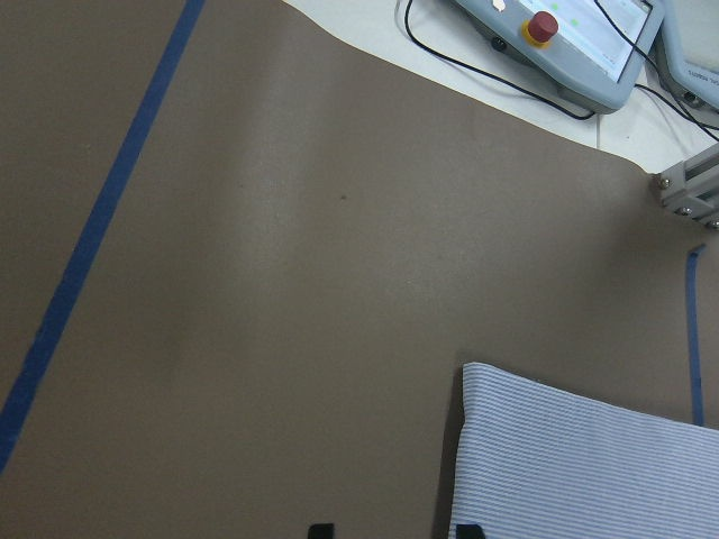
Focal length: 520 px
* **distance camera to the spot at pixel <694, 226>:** 41.9 cm
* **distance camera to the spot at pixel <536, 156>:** 38.4 cm
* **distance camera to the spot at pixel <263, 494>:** 25.0 cm
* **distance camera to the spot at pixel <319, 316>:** 28.8 cm
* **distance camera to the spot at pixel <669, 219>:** 41.1 cm
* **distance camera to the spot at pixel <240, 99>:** 31.4 cm
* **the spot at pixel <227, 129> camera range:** 30.4 cm
